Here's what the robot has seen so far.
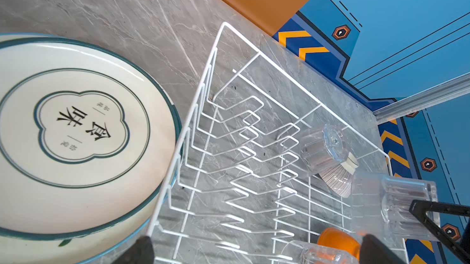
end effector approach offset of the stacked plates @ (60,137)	4.4 inches
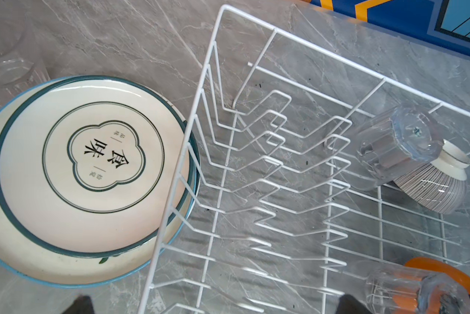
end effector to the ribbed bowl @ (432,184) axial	8.3 inches
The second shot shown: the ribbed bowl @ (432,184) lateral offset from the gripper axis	11.0 inches right
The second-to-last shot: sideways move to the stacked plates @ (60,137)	7.1 inches left
